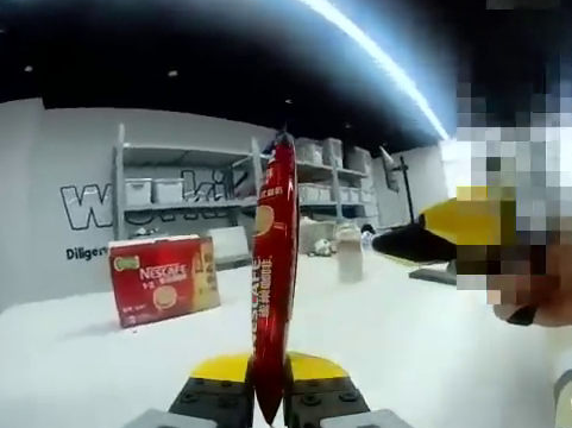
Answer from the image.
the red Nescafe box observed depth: 49.1 cm
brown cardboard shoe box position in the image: not in frame
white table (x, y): x=85, y=366
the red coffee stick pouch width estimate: 1.8 cm
